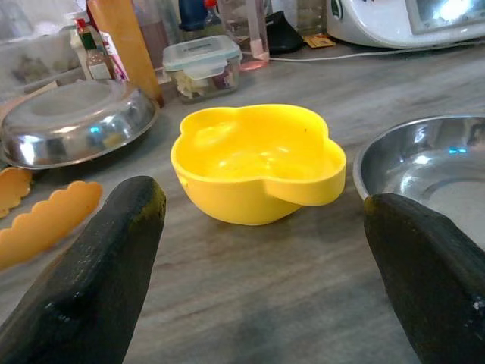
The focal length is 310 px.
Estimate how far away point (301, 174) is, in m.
0.228
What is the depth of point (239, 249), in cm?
20.1
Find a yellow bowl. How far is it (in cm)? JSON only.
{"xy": [258, 163], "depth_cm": 25.3}
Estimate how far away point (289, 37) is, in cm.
58.5
